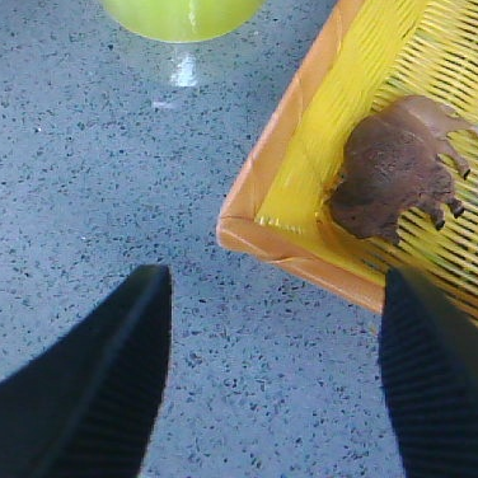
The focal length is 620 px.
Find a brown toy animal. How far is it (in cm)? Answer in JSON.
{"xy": [397, 173], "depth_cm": 28.8}
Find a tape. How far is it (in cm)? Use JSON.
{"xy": [196, 0], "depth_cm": 33.7}
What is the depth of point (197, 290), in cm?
30.3
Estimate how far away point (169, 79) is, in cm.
35.5
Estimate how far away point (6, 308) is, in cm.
29.6
